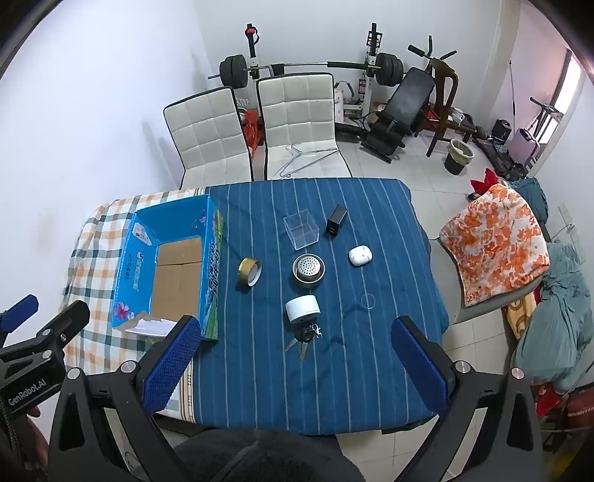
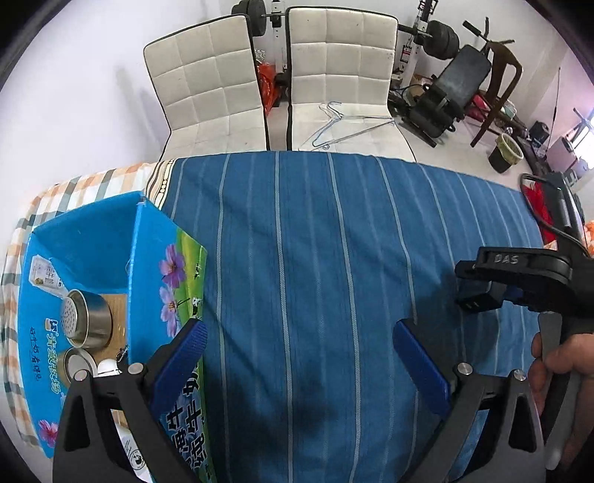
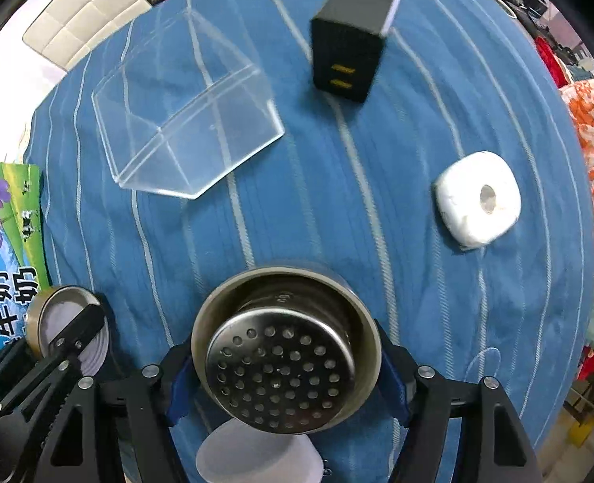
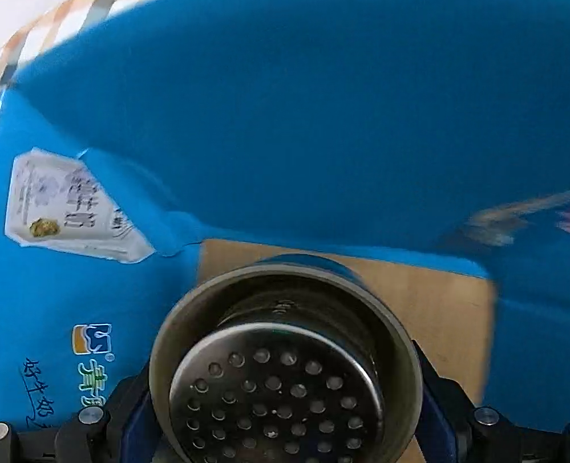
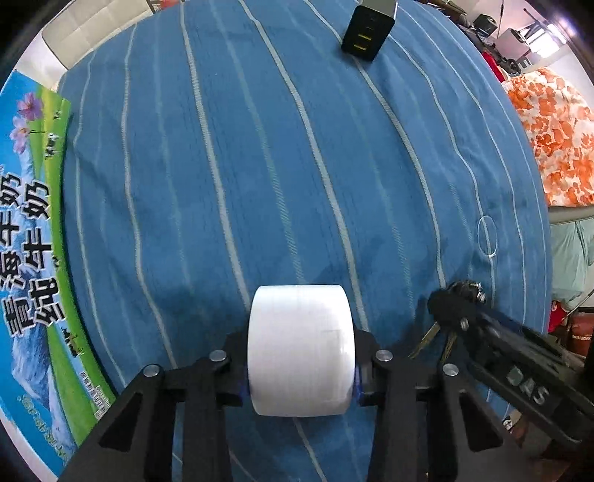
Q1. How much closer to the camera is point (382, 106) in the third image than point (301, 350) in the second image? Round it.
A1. 9 cm

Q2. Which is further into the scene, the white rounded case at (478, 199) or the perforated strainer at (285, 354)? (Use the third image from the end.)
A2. the white rounded case

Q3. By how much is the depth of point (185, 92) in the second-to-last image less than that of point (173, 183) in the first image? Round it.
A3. 121 cm

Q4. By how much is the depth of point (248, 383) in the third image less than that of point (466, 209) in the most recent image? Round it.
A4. 9 cm

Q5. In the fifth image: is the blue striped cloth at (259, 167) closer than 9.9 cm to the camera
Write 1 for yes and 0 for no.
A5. 0

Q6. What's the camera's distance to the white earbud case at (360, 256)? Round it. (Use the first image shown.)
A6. 53 cm

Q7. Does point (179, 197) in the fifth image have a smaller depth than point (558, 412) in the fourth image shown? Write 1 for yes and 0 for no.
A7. 0

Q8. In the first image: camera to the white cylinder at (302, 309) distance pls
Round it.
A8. 44 cm

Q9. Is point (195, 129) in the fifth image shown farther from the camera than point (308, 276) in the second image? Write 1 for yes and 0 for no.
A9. 0

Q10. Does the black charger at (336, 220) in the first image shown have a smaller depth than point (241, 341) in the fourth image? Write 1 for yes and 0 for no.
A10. 0

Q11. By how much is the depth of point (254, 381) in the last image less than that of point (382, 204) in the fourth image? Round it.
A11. 4 cm

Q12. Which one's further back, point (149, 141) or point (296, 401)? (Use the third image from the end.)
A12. point (149, 141)

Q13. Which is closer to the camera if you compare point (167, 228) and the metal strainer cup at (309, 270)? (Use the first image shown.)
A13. the metal strainer cup at (309, 270)

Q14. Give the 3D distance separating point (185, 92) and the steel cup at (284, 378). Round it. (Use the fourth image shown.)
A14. 8 cm

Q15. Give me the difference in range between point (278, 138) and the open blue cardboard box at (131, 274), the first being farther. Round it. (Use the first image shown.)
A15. 67 cm

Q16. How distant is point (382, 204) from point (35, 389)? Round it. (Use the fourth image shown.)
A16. 18 cm

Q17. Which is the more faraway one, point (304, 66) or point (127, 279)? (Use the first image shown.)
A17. point (304, 66)

